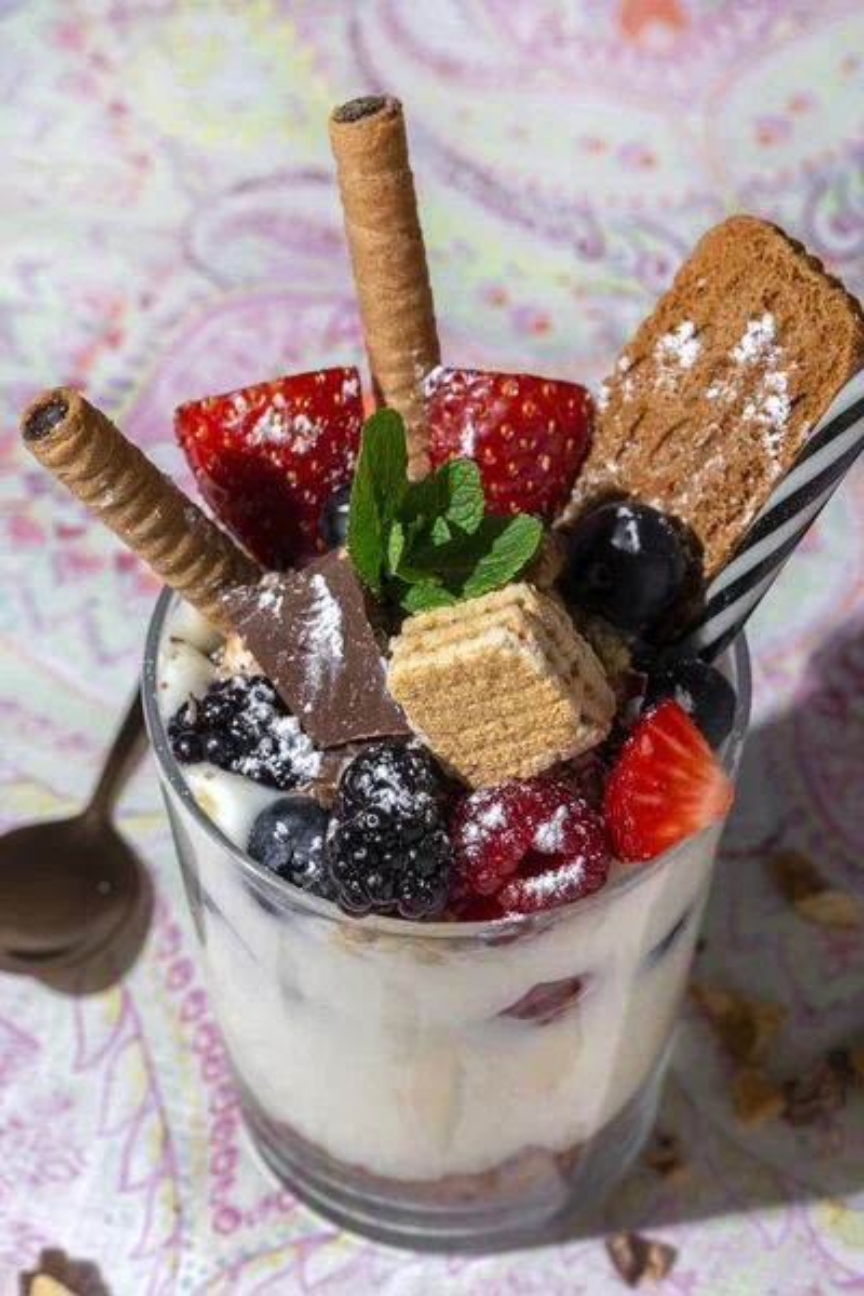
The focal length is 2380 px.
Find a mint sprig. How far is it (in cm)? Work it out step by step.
Position in the image: (428, 525)
Edge pixels: (357, 469), (502, 584)
Size in the image = sqrt((502 - 357)**2 + (584 - 469)**2) = 185 px
Actual size ~ 2.6 cm
Distance = focal length * actual size / size in the image = 2380 * 2.6 / 185 = 33.4 cm
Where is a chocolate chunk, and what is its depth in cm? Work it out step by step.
Position in the image: (320, 651)
Edge pixels: (279, 577), (372, 737)
Size in the image = sqrt((372 - 279)**2 + (737 - 577)**2) = 185 px
Actual size ~ 2.6 cm
Distance = focal length * actual size / size in the image = 2380 * 2.6 / 185 = 33.4 cm
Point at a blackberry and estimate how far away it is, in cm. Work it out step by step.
Position in the image: (389, 837)
Edge pixels: (387, 744), (392, 914)
Size in the image = sqrt((392 - 387)**2 + (914 - 744)**2) = 170 px
Actual size ~ 2.2 cm
Distance = focal length * actual size / size in the image = 2380 * 2.2 / 170 = 30.8 cm
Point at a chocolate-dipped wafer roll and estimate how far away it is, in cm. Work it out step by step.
Position in the image: (387, 255)
Edge pixels: (366, 100), (417, 476)
Size in the image = sqrt((417 - 366)**2 + (476 - 100)**2) = 379 px
Actual size ~ 5.6 cm
Distance = focal length * actual size / size in the image = 2380 * 5.6 / 379 = 35.2 cm
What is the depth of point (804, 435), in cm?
33.8
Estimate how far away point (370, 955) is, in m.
0.325
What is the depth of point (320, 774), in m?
0.334
